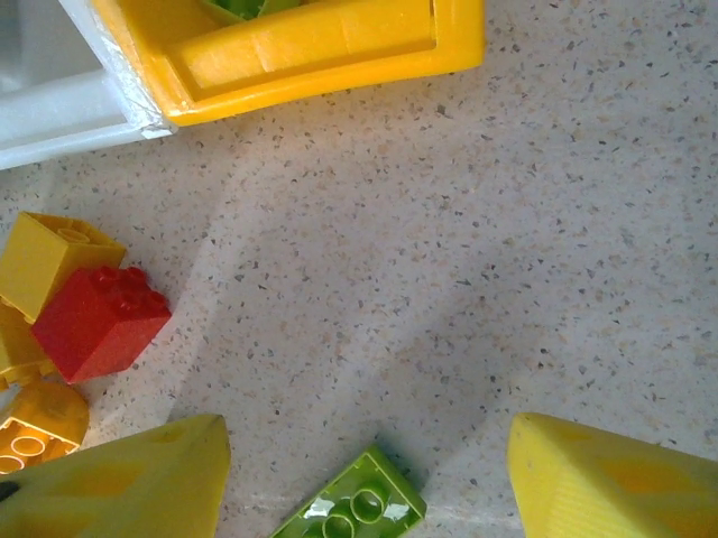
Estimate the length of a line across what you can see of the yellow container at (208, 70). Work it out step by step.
Physical size ≈ 11.9 cm
Opposite edges: (131, 62), (479, 62)
Size in the image = 479 - 131 = 348 px
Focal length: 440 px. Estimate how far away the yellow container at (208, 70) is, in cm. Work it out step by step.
Distance from the camera = focal length × physical size / size in the image = 440 × 11.9 / 348 = 15.0 cm
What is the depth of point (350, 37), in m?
0.143
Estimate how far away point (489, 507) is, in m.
0.165
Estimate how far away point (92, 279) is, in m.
0.182
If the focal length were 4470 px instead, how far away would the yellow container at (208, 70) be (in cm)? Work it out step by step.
Distance from the camera = focal length × physical size / size in the image = 4470 × 11.9 / 348 = 152.9 cm
